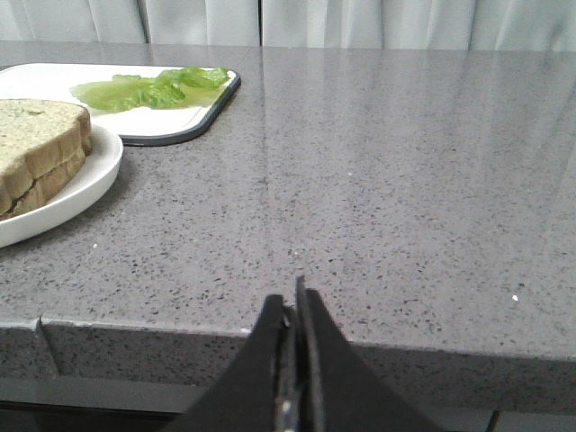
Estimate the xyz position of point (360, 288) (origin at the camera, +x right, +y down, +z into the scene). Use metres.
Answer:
(0.038, 0.042, 0.225)

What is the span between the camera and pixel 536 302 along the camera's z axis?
0.216 m

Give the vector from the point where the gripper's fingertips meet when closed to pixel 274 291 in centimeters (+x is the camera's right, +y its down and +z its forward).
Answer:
(-0.8, 1.1, 10.6)

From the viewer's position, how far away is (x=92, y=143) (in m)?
0.359

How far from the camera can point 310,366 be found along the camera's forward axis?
0.080 m

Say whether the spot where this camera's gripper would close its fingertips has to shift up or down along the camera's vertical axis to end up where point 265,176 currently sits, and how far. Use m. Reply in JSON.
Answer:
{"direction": "up", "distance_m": 0.053}

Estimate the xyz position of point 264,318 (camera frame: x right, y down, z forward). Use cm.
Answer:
(-0.5, 2.5, 9.8)

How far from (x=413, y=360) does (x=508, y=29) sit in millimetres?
684

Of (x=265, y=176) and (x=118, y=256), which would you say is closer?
(x=118, y=256)

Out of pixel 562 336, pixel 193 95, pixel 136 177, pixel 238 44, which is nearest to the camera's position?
pixel 562 336

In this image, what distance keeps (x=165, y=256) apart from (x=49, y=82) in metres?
0.391

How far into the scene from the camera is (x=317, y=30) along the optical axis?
73.6 centimetres

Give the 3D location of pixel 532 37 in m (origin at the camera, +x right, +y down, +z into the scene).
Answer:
(0.392, -0.267, 0.709)

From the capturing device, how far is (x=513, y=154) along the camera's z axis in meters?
0.368

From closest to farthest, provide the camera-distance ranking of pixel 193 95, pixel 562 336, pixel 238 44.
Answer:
pixel 562 336
pixel 193 95
pixel 238 44

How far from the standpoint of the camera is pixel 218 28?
743mm

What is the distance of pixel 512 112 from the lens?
460mm

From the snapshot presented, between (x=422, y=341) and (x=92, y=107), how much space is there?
0.369 m

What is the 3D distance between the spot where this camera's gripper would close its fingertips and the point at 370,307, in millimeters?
105

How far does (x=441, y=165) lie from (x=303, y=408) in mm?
294

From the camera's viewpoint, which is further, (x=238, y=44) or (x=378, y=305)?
(x=238, y=44)

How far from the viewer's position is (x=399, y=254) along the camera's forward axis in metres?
0.249

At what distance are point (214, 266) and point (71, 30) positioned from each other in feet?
2.303

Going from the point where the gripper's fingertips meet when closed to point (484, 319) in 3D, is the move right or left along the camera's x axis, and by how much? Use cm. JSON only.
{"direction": "right", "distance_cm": 8.9}

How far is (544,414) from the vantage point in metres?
0.205

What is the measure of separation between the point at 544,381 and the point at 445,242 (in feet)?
0.287

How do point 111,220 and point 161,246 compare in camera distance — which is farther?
point 111,220
